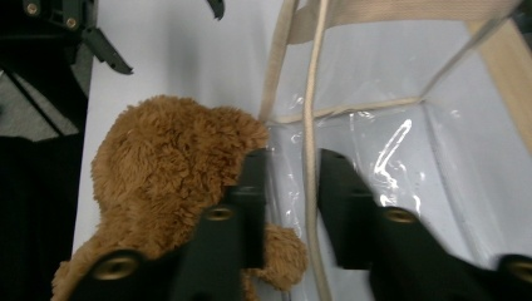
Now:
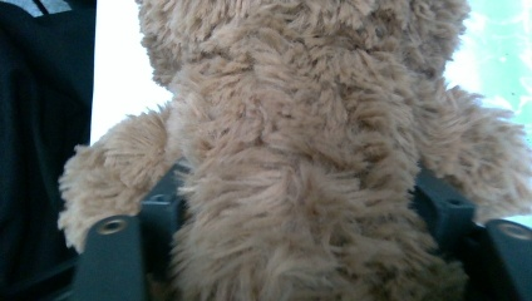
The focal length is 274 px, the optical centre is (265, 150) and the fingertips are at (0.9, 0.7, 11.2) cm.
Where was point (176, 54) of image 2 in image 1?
[106, 205]
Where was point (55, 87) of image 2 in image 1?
[53, 200]
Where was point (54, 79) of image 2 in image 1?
[53, 195]
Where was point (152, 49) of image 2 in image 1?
[98, 201]
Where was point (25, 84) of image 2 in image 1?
[34, 204]
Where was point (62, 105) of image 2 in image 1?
[56, 213]
